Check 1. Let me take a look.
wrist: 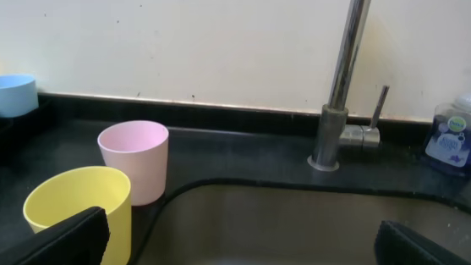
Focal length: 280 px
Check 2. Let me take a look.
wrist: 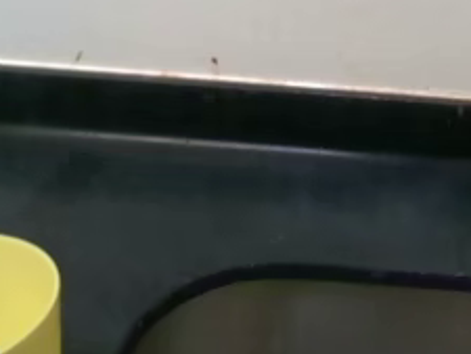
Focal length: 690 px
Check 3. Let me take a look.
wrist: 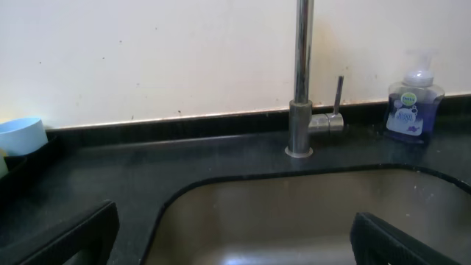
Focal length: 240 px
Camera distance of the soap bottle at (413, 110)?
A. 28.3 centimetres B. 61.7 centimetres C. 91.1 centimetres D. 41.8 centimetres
D
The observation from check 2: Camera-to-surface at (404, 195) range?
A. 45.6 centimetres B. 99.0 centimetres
A
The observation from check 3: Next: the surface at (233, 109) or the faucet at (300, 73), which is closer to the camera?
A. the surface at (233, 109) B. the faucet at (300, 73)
B
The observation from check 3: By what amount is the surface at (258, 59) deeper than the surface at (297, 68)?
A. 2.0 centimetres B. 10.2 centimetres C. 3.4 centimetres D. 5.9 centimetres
B
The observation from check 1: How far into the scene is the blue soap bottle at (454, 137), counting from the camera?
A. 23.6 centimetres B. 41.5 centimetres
B
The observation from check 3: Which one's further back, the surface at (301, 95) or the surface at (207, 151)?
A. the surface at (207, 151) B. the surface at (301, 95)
A
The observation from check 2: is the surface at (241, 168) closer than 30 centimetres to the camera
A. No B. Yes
A
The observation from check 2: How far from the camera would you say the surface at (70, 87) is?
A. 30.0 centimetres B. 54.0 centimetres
B
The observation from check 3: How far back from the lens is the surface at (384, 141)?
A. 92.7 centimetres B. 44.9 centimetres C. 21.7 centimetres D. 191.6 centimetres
B
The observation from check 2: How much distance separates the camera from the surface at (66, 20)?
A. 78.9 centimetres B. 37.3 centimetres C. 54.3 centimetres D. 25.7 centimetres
C
